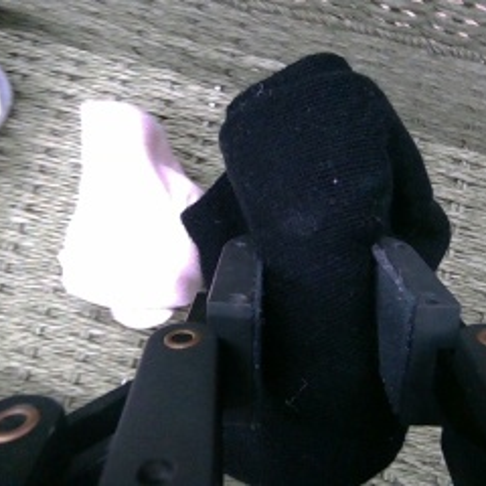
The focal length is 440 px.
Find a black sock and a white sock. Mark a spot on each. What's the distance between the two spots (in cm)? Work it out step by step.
Black sock: at (322, 187), depth ≈ 8.9 cm
White sock: at (130, 260), depth ≈ 17.0 cm
Gap in the image plane ≈ 6.8 cm
Depth gap = 17.0 - 8.9 = 8.1 cm
Total distance = √(gap in the image plane² + depth gap²) = √(6.8² + 8.1²) = 10.6 cm
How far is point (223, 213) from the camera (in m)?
0.13
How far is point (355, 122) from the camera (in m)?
0.09
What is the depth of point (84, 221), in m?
0.17
